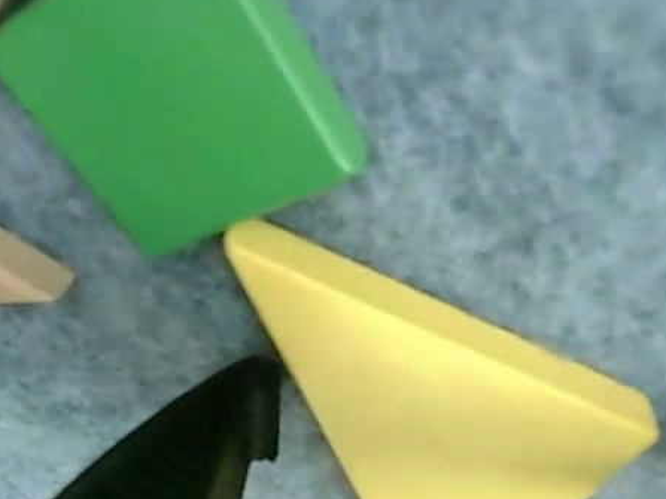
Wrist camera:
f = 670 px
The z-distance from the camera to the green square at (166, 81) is 7.7 centimeters.
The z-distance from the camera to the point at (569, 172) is 8.6 centimeters.
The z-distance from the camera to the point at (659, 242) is 9.0 centimeters.
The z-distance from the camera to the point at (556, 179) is 8.7 centimeters.
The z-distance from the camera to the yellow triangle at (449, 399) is 10.0 centimeters.
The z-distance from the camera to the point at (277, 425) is 11.2 centimeters.
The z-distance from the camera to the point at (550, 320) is 9.9 centimeters.
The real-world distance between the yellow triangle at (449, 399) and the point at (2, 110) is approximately 7.7 centimeters.
